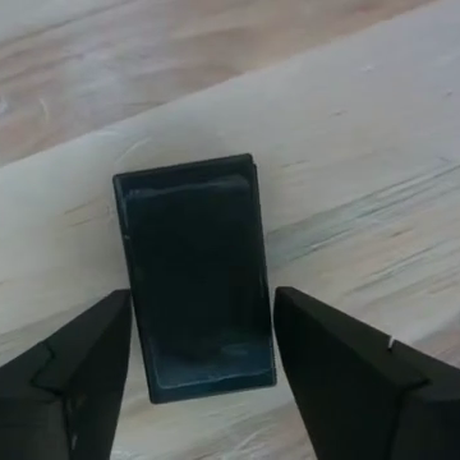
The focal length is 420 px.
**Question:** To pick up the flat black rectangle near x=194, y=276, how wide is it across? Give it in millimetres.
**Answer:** 34 mm

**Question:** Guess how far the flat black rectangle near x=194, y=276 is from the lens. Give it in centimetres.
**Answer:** 10.1 cm

